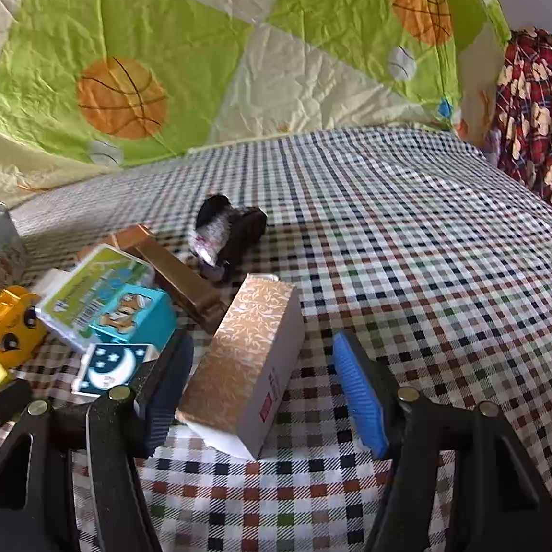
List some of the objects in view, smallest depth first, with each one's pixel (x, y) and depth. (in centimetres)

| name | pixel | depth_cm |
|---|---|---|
| brown patterned cardboard box | [232, 399] | 9.3 |
| moon and stars block | [104, 367] | 12.0 |
| turquoise toy block | [136, 314] | 14.7 |

